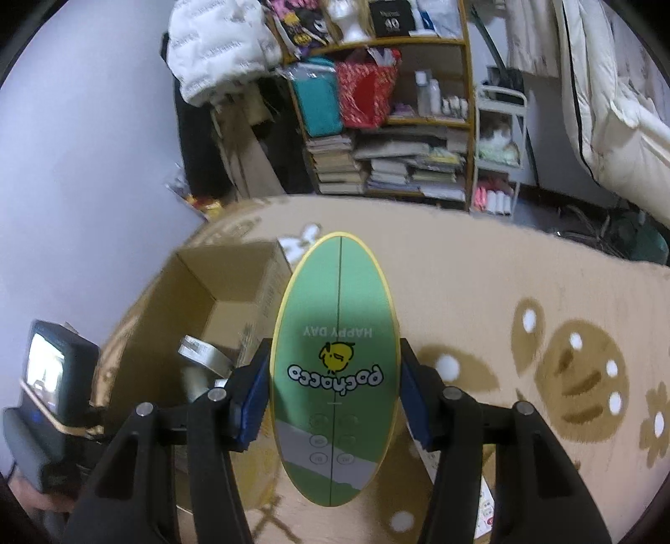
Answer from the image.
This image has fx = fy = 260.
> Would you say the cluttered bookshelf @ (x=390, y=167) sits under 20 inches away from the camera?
no
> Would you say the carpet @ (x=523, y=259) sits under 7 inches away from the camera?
no
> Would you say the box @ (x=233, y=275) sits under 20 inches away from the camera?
yes
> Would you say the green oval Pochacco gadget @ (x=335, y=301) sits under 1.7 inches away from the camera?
no
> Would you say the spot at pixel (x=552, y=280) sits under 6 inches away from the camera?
no
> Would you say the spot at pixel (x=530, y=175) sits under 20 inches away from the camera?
no
